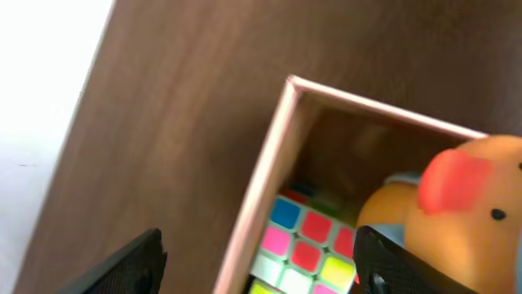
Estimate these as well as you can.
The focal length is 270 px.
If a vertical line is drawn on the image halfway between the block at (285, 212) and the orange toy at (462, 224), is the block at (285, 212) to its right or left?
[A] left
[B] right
A
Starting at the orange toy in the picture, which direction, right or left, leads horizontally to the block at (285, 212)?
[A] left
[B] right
A
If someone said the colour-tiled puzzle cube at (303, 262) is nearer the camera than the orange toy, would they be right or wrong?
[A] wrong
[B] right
A
